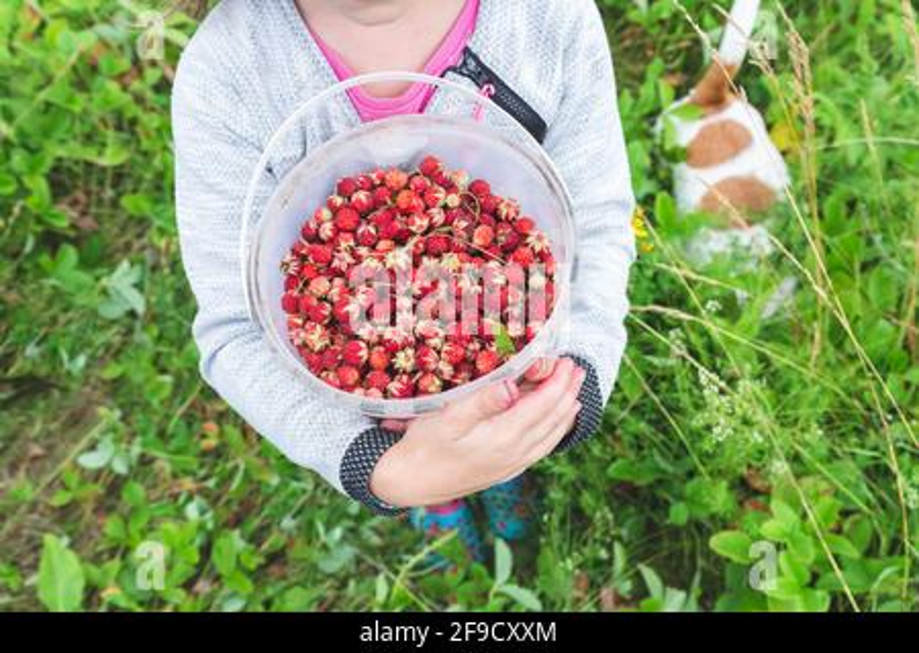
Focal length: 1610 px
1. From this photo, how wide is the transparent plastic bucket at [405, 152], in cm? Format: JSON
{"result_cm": 19.2}
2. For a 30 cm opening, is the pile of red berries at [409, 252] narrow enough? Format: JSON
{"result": true}
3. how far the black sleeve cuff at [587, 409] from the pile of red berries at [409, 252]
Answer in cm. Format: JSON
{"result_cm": 15.4}
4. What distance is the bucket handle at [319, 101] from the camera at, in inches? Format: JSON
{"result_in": 35.9}
